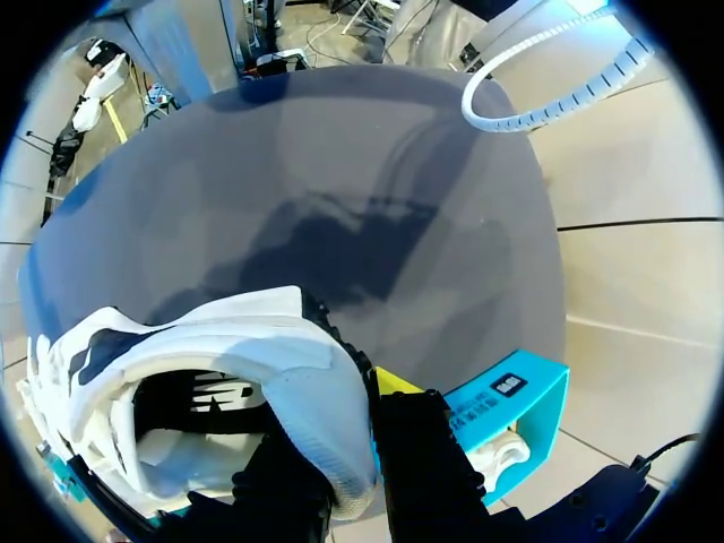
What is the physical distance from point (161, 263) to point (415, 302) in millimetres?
402

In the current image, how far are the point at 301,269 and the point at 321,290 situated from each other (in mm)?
40

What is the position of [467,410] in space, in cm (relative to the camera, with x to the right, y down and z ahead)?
(17.6, 21.7, 31.9)

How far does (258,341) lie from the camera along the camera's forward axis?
0.075m

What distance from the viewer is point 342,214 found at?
1.080ft

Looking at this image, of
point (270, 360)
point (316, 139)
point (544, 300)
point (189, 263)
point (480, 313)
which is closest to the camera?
point (270, 360)

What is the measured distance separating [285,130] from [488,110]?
1.460ft

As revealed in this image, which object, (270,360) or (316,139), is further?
(316,139)

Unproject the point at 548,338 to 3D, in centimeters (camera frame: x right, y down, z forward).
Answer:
(47.5, 15.5, 45.1)

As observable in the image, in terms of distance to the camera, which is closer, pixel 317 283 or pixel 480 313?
pixel 317 283

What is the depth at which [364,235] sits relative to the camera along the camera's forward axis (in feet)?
1.107

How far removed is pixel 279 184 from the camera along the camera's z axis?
308 millimetres

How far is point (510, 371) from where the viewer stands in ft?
1.189

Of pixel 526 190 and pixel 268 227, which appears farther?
pixel 526 190

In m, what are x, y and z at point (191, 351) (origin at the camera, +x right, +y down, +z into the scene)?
(-0.060, 0.026, 0.067)

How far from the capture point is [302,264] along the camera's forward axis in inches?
12.59

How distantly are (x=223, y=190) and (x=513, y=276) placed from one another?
1.739 feet

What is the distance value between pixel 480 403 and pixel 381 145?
1.478 ft

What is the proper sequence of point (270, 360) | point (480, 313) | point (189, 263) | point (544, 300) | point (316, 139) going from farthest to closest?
point (544, 300) → point (480, 313) → point (316, 139) → point (189, 263) → point (270, 360)

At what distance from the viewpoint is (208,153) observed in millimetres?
279

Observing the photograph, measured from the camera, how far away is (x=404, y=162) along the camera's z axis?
1.138 ft

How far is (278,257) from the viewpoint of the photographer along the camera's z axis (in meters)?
0.312

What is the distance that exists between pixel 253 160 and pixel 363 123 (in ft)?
0.595
